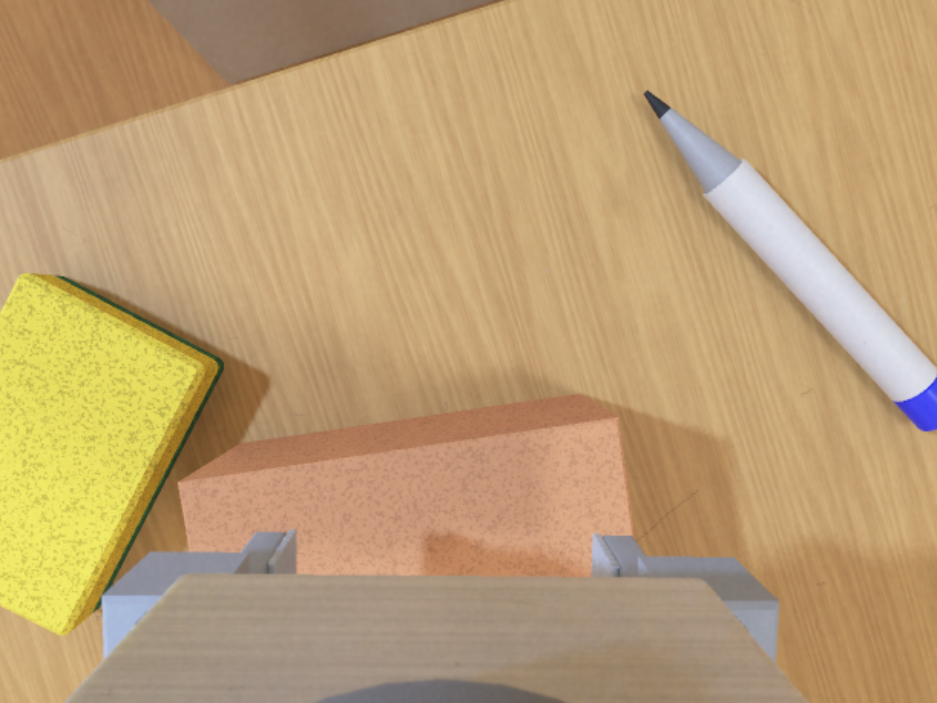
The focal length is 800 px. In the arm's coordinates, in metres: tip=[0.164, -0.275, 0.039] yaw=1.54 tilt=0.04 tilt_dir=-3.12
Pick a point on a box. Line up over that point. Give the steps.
Box: pixel (427, 493)
Spot straight below the gripper: (445, 516)
Offset right in the image ≈ -0.005 m
Offset up in the image ≈ 0.006 m
Image right, in the arm's axes = (cos(yaw), sin(yaw)) = (cos(1.54), sin(1.54)) = (0.031, 1.000)
Image up, in the arm's axes = (-sin(yaw), cos(yaw)) = (-1.000, 0.031)
Move = offset right * image right + offset up * image up = -0.005 * (0.031, 1.000) + 0.006 * (-1.000, 0.031) = (-0.006, -0.005) m
Target = tip + move = (0.164, -0.275) + (-0.006, -0.005) = (0.158, -0.280) m
Distance to move = sqrt((-0.006)^2 + (-0.005)^2) = 0.008 m
Lined up already (within 0.02 m)? 0.008 < 0.02, so yes
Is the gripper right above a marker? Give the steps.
Marker: pixel (815, 275)
Spot straight below the gripper: (445, 516)
Offset right in the image ≈ 0.118 m
Offset up in the image ≈ 0.068 m
Image right, in the arm's axes = (cos(yaw), sin(yaw)) = (cos(1.54), sin(1.54)) = (0.031, 1.000)
Image up, in the arm's axes = (-sin(yaw), cos(yaw)) = (-1.000, 0.031)
Move = offset right * image right + offset up * image up = 0.118 * (0.031, 1.000) + 0.068 * (-1.000, 0.031) = (-0.064, 0.120) m
Target = tip + move = (0.164, -0.275) + (-0.064, 0.120) = (0.100, -0.155) m
Distance to move = sqrt((-0.064)^2 + 0.120^2) = 0.136 m
Lined up (within 0.02 m)? 0.136 >= 0.02, so no
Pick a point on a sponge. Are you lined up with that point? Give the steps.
Sponge: pixel (54, 452)
Spot straight below the gripper: (445, 516)
Offset right in the image ≈ -0.122 m
Offset up in the image ≈ 0.008 m
Image right, in the arm's axes = (cos(yaw), sin(yaw)) = (cos(1.54), sin(1.54)) = (0.031, 1.000)
Image up, in the arm's axes = (-sin(yaw), cos(yaw)) = (-1.000, 0.031)
Move = offset right * image right + offset up * image up = -0.122 * (0.031, 1.000) + 0.008 * (-1.000, 0.031) = (-0.012, -0.122) m
Target = tip + move = (0.164, -0.275) + (-0.012, -0.122) = (0.152, -0.397) m
Distance to move = sqrt((-0.012)^2 + (-0.122)^2) = 0.123 m
Lined up (within 0.02 m)? 0.123 >= 0.02, so no
